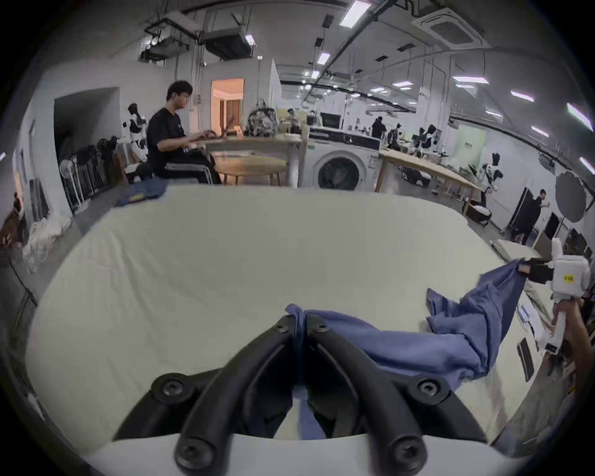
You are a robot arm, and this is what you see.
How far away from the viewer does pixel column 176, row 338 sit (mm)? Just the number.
241

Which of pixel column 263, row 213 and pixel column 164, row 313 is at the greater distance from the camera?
pixel column 263, row 213

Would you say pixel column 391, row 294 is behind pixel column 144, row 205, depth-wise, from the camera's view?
no

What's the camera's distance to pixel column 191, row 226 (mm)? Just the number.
508

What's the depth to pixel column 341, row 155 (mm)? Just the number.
1234

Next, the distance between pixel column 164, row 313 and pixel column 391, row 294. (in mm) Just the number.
511

